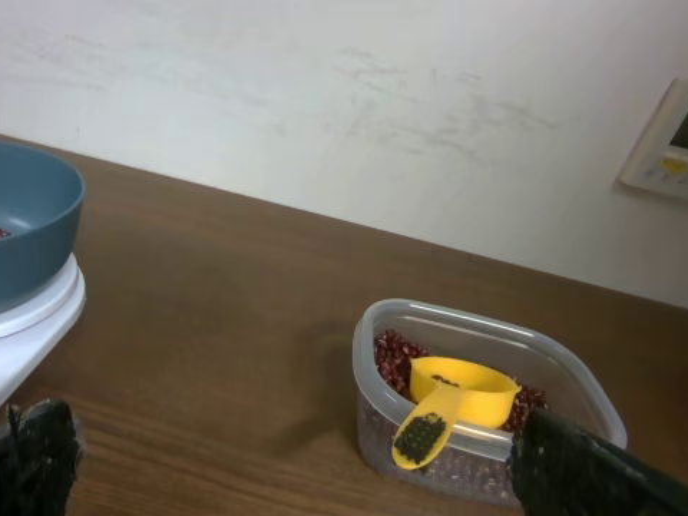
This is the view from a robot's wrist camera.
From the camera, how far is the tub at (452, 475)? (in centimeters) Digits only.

28.1

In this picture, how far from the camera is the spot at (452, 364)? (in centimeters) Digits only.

33.8

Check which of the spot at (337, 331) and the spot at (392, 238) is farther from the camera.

spot at (392, 238)

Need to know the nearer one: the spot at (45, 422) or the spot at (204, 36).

spot at (45, 422)

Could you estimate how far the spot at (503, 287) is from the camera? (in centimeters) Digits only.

58.6

